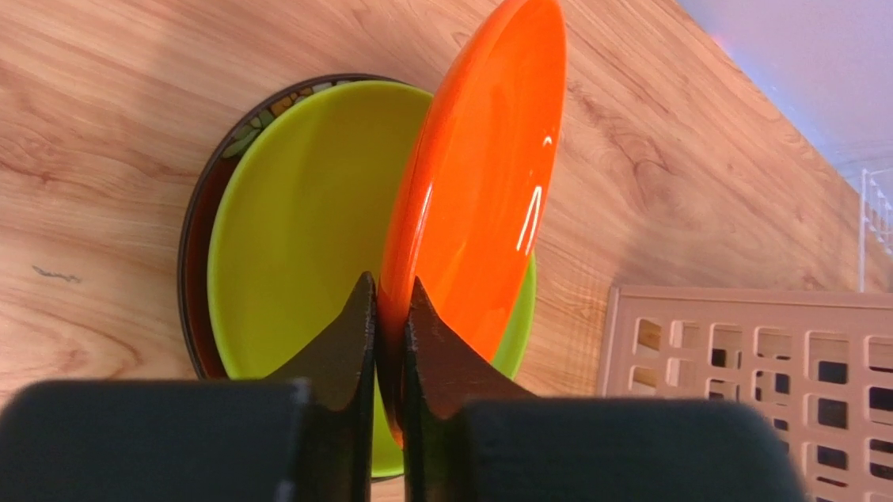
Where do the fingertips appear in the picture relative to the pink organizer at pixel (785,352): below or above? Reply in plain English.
In the picture, the fingertips are above the pink organizer at pixel (785,352).
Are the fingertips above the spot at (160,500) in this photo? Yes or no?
Yes.
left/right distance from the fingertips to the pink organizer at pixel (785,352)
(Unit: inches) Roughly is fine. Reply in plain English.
Laterally, the pink organizer at pixel (785,352) lies away from the gripper tips by 7 inches right.
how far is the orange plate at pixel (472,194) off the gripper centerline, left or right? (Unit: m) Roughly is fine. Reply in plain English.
Relative to the jaws, the side-to-side position of the orange plate at pixel (472,194) is 0.03 metres right.
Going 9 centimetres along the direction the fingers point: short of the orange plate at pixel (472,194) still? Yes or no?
No.
